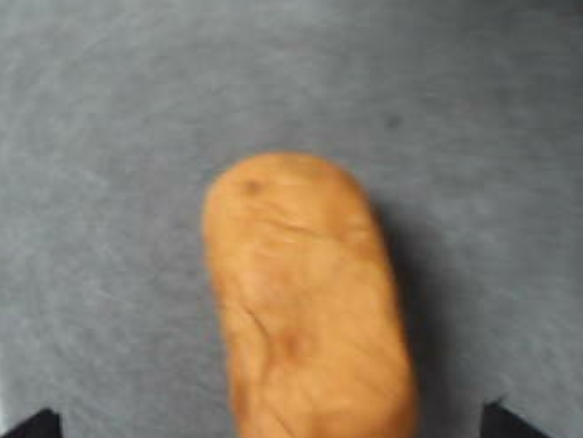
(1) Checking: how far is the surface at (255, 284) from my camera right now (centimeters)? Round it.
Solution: Its depth is about 20 centimeters.
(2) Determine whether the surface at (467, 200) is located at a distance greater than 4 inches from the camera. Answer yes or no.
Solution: yes
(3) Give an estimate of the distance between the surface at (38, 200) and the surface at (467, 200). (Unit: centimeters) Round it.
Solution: It's about 14 centimeters.
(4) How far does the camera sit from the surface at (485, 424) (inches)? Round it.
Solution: The camera is 5 inches from the surface at (485, 424).
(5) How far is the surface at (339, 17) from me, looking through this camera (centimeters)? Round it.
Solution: 28 centimeters, roughly.
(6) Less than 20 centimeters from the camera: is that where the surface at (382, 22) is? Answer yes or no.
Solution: no
